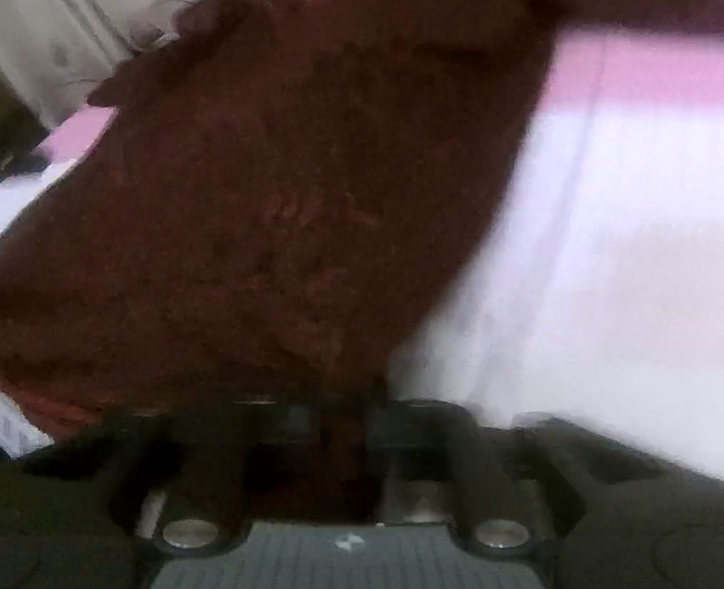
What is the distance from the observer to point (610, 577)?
4.8 centimetres

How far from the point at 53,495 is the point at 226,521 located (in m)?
0.02

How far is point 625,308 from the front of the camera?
15.1 cm

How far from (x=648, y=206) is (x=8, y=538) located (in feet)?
0.67

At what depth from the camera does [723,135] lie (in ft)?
0.58

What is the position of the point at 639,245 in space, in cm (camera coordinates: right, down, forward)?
(9.5, -1.6, 16.4)

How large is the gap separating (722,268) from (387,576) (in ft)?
0.49

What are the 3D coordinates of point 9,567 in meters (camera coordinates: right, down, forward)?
(-0.040, 0.033, 0.046)

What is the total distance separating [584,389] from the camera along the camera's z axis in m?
0.14

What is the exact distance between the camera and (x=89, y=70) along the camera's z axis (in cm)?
99.9

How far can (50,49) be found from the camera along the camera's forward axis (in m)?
0.98

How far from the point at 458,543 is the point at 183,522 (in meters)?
0.03

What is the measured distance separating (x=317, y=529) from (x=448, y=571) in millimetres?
17

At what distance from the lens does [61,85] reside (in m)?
1.04

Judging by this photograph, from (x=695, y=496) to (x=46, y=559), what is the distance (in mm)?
83

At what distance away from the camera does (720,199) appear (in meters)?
0.16

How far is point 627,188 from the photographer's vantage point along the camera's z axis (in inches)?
7.19

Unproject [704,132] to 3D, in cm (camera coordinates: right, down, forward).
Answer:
(14.7, -6.6, 18.4)
